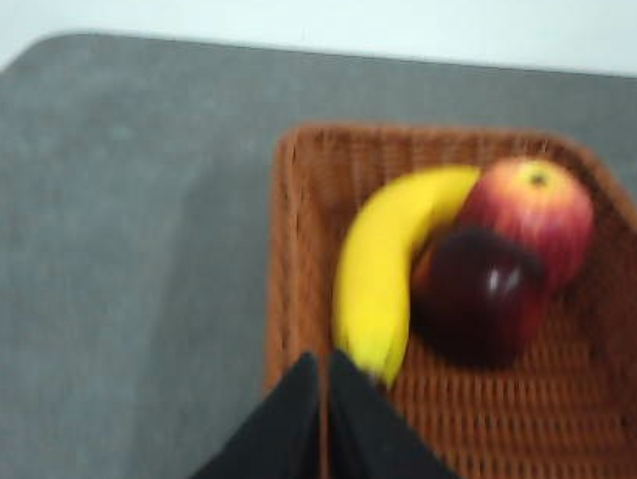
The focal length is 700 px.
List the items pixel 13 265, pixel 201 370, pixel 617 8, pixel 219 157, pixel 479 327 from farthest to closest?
pixel 617 8 > pixel 219 157 > pixel 13 265 > pixel 201 370 > pixel 479 327

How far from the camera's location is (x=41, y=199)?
1.524 feet

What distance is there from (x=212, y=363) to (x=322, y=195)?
0.131 metres

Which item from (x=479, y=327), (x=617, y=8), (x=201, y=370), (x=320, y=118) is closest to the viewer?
(x=479, y=327)

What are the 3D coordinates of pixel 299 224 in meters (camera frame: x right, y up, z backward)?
(-0.010, 0.008, -0.362)

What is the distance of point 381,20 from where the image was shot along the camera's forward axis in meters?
0.718

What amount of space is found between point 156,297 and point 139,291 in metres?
0.012

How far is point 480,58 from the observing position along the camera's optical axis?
73.7 cm

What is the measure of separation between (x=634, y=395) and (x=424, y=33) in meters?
0.489

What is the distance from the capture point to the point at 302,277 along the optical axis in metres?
0.323

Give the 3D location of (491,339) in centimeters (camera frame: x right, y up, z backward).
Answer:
(7.9, -4.6, -32.6)

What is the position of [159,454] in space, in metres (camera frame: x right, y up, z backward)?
(-0.068, -0.092, -0.310)

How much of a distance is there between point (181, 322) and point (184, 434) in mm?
73

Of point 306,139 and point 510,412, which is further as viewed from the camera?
point 306,139

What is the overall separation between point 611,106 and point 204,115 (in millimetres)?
385

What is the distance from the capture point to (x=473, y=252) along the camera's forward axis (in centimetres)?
32.8

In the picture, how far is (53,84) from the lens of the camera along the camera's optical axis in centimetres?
61.9

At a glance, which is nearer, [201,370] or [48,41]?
[201,370]

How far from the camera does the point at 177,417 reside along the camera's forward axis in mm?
326

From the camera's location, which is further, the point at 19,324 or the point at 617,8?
the point at 617,8

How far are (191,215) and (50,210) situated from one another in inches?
3.51

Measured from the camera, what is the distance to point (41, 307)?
38.1 cm

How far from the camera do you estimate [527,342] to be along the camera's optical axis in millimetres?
337
